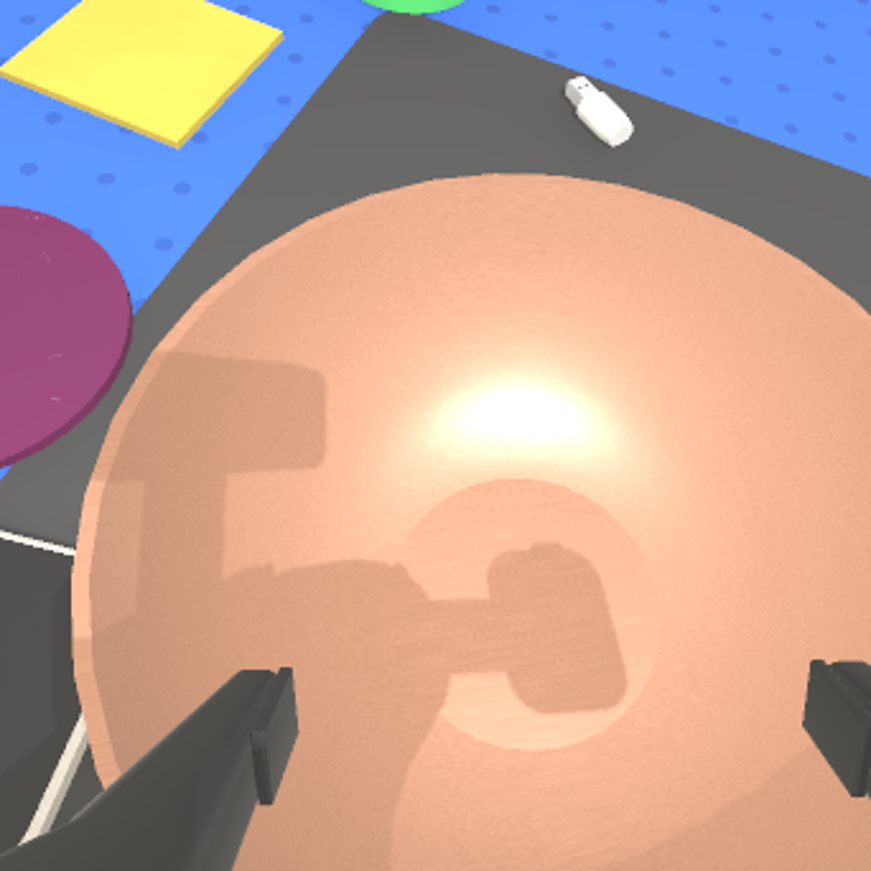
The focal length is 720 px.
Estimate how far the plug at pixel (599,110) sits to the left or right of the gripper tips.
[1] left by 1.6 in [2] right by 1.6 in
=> 2
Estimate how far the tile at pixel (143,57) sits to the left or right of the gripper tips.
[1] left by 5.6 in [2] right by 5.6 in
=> 1
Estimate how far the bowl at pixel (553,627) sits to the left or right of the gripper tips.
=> right by 0.4 in
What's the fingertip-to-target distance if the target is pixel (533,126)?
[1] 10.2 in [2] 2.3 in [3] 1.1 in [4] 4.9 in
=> 1
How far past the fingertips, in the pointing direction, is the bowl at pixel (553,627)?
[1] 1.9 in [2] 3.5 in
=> 2
